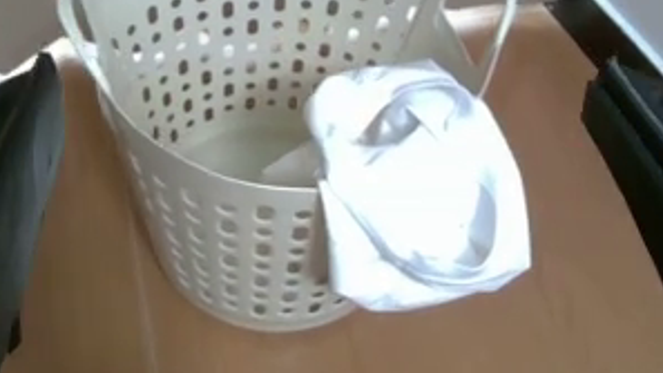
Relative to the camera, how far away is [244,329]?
89.1cm

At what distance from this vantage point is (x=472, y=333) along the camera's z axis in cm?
93.0

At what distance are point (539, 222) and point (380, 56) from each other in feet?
1.104

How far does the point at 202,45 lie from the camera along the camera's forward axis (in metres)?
0.898

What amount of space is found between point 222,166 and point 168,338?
0.259 m

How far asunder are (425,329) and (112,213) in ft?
1.453

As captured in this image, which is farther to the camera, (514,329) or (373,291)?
(514,329)

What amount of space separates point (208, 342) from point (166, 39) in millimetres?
371

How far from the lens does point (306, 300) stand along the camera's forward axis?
2.600ft

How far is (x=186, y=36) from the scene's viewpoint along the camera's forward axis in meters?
0.867

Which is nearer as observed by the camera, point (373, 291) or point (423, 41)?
point (373, 291)

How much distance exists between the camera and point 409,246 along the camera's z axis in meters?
0.620

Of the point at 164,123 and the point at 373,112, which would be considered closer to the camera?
the point at 373,112

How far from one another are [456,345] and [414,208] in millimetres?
353

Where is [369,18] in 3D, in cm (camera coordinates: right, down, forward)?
(4.8, -21.7, 91.8)

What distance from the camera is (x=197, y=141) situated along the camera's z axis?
100.9cm

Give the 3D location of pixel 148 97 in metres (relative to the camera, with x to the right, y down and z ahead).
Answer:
(-0.230, -0.112, 0.876)

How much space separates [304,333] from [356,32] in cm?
39.1

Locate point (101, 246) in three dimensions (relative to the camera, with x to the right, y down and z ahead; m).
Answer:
(-0.306, 0.079, 0.939)

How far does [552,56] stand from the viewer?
1.317 m

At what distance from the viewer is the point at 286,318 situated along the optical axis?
2.730 ft
